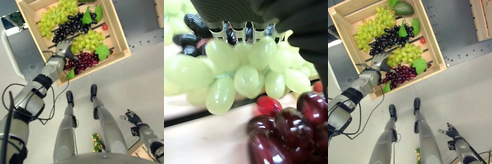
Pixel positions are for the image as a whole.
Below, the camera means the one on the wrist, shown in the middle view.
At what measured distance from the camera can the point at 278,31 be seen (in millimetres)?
63

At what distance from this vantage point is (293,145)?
0.238ft

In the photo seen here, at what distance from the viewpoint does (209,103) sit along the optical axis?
0.105 metres

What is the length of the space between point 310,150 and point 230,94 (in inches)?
3.24

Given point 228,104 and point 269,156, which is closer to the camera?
point 269,156

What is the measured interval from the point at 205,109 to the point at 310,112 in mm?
102

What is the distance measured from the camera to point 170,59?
98mm

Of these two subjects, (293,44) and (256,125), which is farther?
(256,125)

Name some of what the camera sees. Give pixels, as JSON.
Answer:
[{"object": "red grapes", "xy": [297, 129]}]

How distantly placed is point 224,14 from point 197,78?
0.059 meters

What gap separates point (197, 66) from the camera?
0.104 meters

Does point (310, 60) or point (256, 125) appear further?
point (256, 125)

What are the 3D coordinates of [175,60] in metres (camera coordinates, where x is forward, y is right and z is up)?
(0.098, -0.060, 0.018)

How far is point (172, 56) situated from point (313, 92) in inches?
5.13

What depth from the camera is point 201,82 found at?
10.7cm

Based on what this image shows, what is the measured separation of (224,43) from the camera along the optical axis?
111 mm

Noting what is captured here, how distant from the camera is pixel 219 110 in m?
0.105

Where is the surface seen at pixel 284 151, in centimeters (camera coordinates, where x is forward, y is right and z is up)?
(7.1, 2.7, -4.9)
